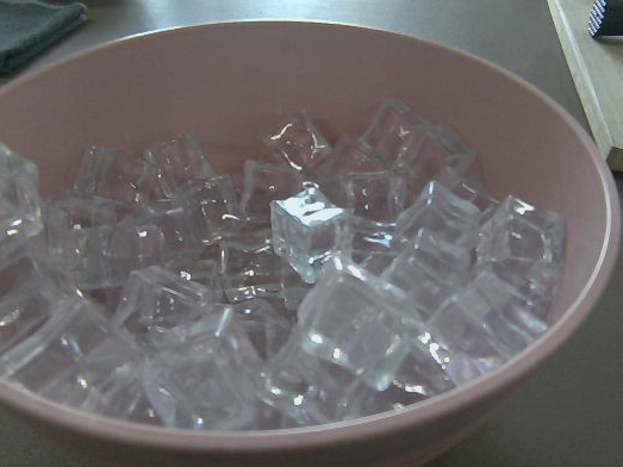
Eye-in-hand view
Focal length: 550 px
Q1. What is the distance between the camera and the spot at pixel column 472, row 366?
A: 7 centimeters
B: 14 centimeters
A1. B: 14 centimeters

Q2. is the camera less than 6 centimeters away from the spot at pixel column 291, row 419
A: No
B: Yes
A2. A: No

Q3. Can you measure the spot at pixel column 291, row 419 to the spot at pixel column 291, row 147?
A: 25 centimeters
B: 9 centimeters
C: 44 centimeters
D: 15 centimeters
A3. D: 15 centimeters

